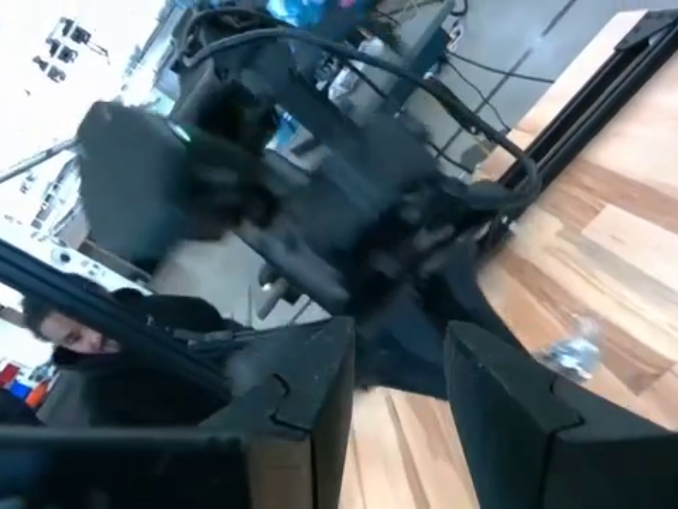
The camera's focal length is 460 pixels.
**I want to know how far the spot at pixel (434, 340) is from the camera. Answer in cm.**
Around 20 centimetres.

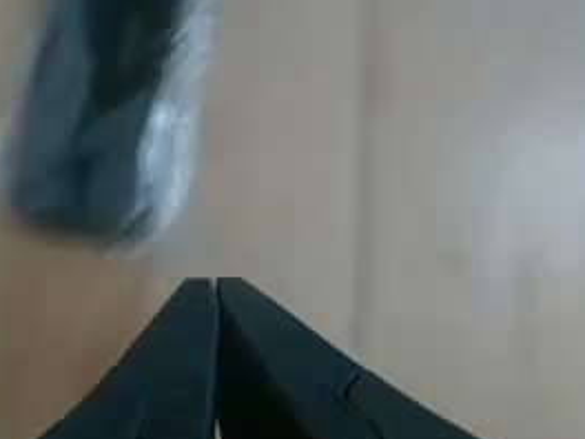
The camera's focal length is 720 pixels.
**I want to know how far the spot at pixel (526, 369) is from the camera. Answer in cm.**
Around 17 centimetres.

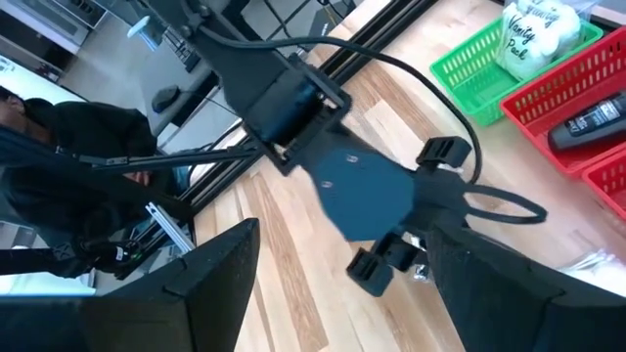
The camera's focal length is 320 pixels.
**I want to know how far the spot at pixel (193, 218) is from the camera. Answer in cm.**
Around 75 centimetres.

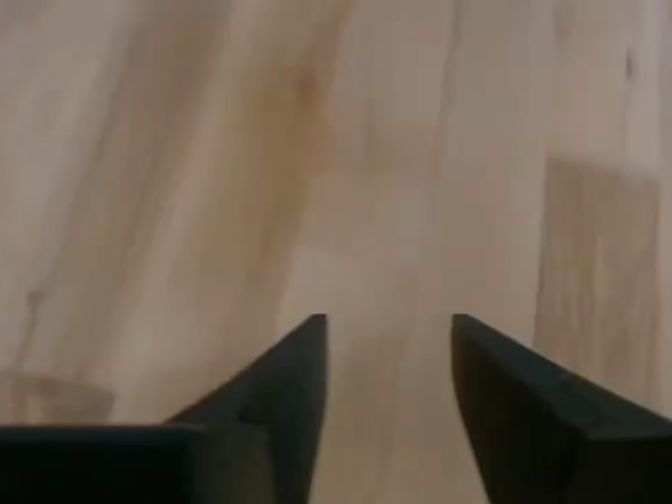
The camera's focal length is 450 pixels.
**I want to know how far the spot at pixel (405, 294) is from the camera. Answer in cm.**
Around 16 centimetres.

